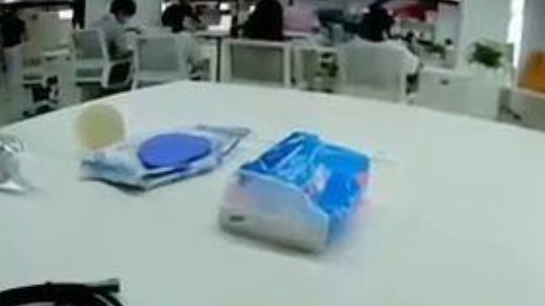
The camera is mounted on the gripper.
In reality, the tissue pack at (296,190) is 11.9 centimetres wide.
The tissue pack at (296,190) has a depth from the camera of 32.8 centimetres.
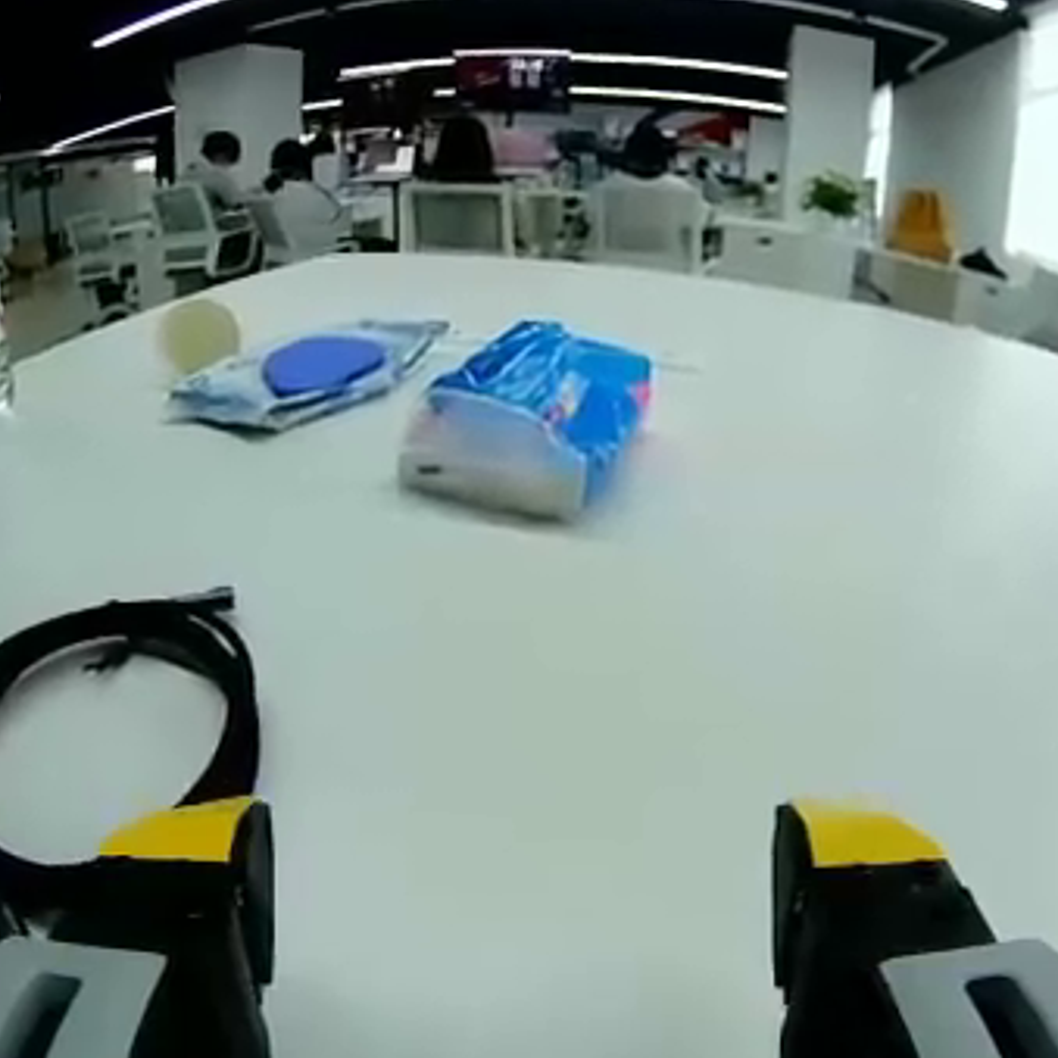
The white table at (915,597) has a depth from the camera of 25.7 centimetres.
